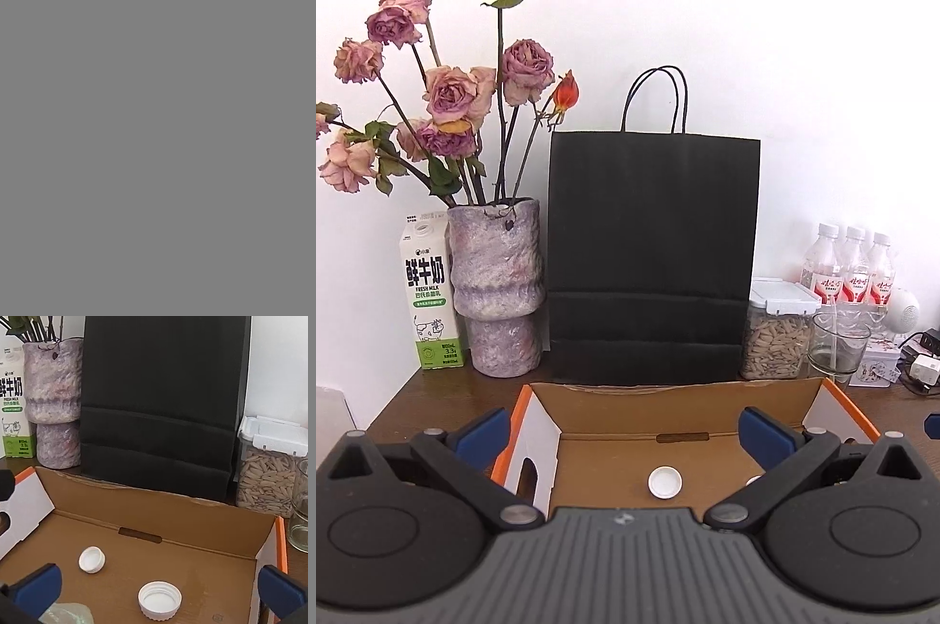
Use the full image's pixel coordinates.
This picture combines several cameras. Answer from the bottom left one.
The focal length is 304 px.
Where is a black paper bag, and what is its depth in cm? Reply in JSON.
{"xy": [164, 385], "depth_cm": 40.7}
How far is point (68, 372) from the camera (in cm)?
45.9
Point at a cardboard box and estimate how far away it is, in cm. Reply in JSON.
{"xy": [160, 523], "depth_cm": 37.0}
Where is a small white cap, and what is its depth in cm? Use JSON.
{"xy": [92, 560], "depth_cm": 33.4}
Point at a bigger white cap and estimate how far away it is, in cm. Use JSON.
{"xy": [159, 600], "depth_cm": 28.1}
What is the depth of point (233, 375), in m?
0.357
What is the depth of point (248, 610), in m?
0.288
